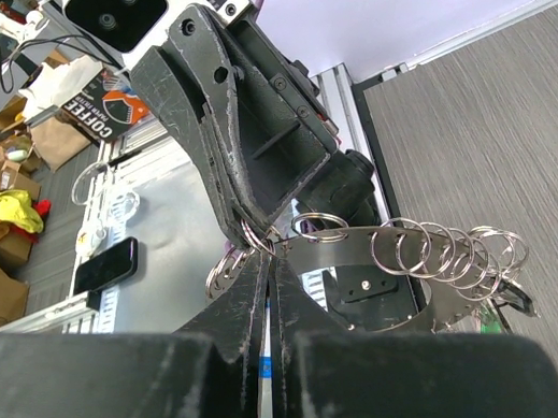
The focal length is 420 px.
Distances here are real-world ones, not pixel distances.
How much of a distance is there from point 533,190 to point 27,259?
8.475 ft

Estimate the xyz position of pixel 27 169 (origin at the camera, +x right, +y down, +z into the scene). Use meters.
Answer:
(-1.701, -0.269, 2.815)

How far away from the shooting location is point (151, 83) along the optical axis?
211 millimetres

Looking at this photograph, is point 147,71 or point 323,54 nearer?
point 147,71

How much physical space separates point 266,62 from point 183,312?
0.477 meters

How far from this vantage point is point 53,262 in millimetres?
2234

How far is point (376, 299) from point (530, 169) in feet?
0.749

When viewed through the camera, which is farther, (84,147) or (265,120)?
(84,147)

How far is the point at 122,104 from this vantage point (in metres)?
0.895

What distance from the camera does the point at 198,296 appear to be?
24.35 inches

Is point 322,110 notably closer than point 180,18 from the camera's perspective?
No

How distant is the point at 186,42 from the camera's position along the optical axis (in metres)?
0.201

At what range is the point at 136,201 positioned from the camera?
78.7 cm

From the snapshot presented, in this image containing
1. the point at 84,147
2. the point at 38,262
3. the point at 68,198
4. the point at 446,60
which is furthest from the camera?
the point at 84,147

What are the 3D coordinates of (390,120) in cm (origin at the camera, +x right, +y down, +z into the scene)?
(16.0, -12.6, 60.5)

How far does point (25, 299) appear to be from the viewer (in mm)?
2190

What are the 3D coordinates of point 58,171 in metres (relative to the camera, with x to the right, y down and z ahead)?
(-1.423, -0.243, 2.696)

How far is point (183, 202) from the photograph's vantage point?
2.417 ft

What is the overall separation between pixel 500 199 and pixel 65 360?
51.9 cm

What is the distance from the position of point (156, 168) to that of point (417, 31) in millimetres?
525

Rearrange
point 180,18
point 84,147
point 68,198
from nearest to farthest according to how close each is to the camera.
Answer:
point 180,18 < point 68,198 < point 84,147

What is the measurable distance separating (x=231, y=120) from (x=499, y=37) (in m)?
0.560

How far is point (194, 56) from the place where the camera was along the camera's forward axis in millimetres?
199
